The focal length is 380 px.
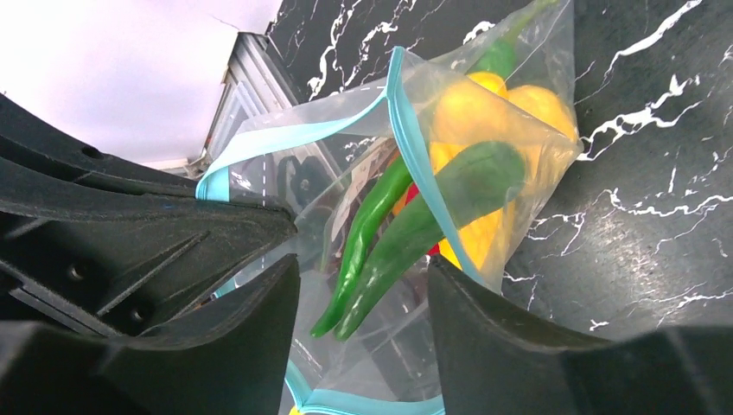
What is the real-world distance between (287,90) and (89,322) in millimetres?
439

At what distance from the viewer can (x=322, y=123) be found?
0.123 m

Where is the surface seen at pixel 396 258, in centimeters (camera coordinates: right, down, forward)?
(1.3, 2.1, 16.6)

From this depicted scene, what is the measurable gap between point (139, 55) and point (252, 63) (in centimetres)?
14.9

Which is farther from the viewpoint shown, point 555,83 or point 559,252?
point 559,252

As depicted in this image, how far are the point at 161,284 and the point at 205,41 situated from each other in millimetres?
483

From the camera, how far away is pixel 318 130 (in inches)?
4.79

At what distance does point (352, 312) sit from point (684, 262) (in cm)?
24.6

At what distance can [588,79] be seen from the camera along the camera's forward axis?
0.912 feet

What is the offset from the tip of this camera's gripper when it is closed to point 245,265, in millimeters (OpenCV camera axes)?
(-50, 4, 11)

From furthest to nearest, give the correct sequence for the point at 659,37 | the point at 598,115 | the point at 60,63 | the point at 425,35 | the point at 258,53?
the point at 258,53
the point at 60,63
the point at 425,35
the point at 598,115
the point at 659,37

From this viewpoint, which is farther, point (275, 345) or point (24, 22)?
point (24, 22)

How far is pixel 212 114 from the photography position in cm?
65.9

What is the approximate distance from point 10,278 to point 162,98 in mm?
533

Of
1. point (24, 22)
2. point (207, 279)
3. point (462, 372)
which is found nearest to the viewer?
point (462, 372)

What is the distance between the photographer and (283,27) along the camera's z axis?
19.57 inches

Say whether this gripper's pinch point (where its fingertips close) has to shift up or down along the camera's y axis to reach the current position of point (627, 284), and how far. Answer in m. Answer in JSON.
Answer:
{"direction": "down", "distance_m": 0.038}

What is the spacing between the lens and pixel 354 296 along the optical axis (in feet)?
0.573

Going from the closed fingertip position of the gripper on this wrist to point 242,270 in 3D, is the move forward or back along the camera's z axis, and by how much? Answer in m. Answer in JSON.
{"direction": "forward", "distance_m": 0.019}

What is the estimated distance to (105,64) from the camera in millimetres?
476

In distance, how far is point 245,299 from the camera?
95 millimetres

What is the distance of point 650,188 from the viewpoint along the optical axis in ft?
0.870

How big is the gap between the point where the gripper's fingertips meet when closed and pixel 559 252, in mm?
235

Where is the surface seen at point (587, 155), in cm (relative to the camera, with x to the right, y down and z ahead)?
(17.0, -4.3, 28.8)

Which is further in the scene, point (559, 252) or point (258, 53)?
point (258, 53)

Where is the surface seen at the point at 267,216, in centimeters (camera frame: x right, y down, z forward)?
(-4.0, 0.2, 15.2)

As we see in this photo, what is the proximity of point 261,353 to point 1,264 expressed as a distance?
0.294ft
